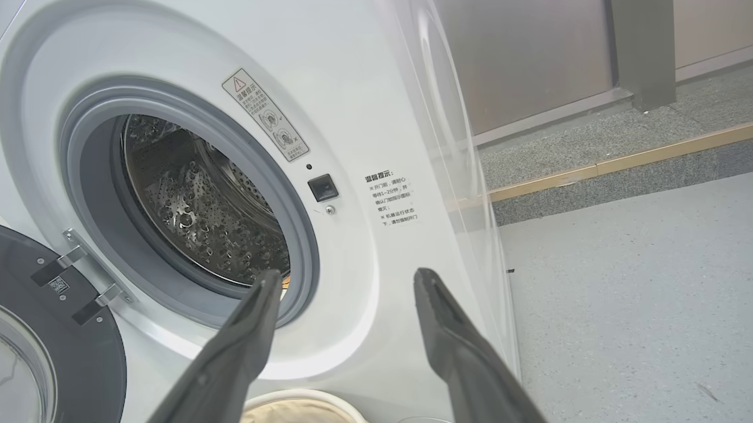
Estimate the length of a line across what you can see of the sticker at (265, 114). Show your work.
Physical span ≈ 8.2 cm
Opposite edges: (232, 76), (302, 155)
Apparent span = sqrt((302 - 232)^2 + (155 - 76)^2) = 106 px
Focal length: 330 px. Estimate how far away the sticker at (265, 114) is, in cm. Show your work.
Distance from the camera = focal length * physical span / apparent span = 330 * 8.2 / 106 = 25.5 cm
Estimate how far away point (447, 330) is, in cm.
7.9
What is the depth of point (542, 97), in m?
0.993
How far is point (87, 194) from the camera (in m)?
0.407
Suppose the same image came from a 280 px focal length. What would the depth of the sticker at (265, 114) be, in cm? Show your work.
Distance from the camera = focal length * physical span / apparent span = 280 * 8.2 / 106 = 21.7 cm
